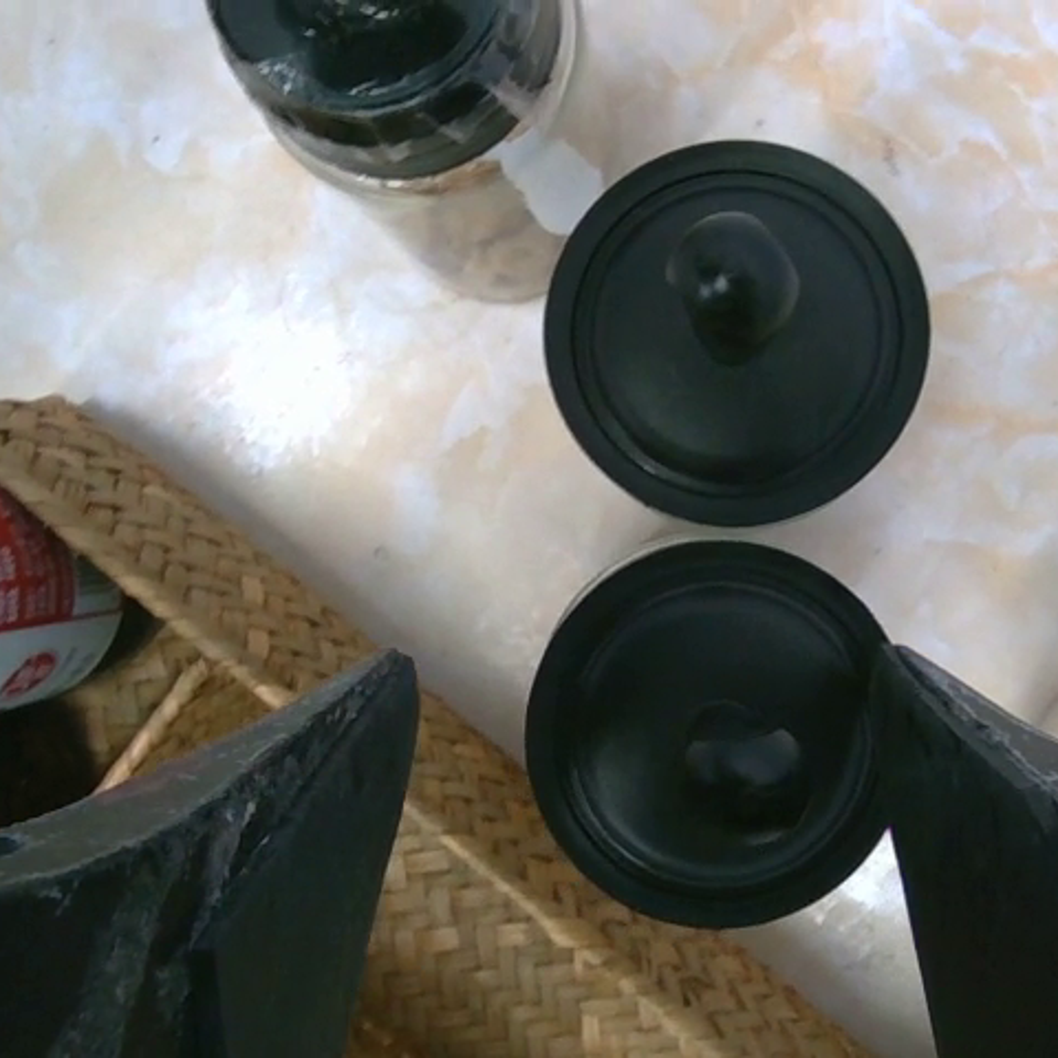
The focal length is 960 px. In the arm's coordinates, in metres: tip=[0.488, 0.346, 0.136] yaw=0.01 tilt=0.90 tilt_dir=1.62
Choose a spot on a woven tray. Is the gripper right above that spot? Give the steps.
Woven tray: pixel (521, 970)
Going straight down, the gripper lands at: (644, 665)
Gap right in the picture: about -0.043 m
Gap up in the picture: about -0.099 m
Picture right, in the arm's axes = (cos(yaw), sin(yaw)) = (cos(0.01), sin(0.01)) = (1.000, 0.010)
Picture up, in the arm's axes = (-sin(yaw), cos(yaw)) = (-0.010, 1.000)
Move = gap right * picture right + gap up * picture up = -0.043 * (1.000, 0.010) + (-0.099) * (-0.010, 1.000) = (-0.042, -0.099) m
Goal = tip + move = (0.488, 0.346) + (-0.042, -0.099) = (0.446, 0.247) m
Distance to move = sqrt((-0.042)^2 + (-0.099)^2) = 0.108 m
Lined up (within 0.02 m)? 0.108 >= 0.02, so no
